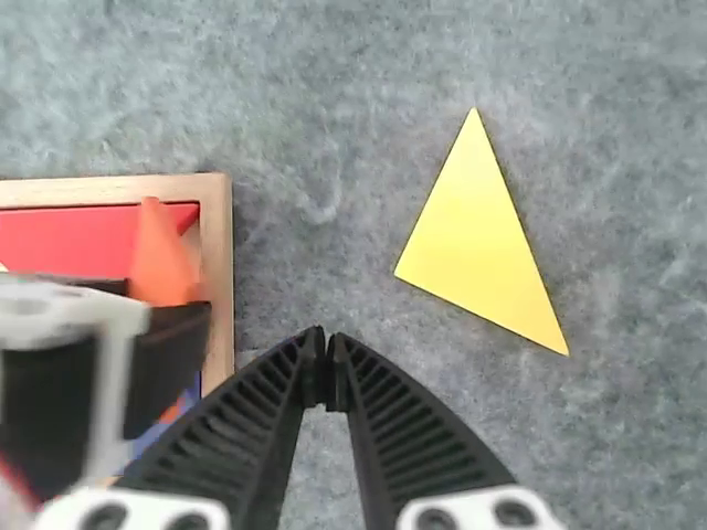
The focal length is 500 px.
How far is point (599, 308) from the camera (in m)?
0.185
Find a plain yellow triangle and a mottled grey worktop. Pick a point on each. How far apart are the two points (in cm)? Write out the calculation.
Plain yellow triangle: at (481, 244), depth ≈ 18.3 cm
Mottled grey worktop: at (333, 89), depth ≈ 19.9 cm
Offset across the image ≈ 8.3 cm
Depth offset = 19.9 - 18.3 = 1.6 cm
Total distance = sqrt(offset across the image^2 + depth offset^2) = sqrt(8.3^2 + 1.6^2) = 8.5 cm
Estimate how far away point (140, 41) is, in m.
0.207
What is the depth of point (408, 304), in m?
0.190
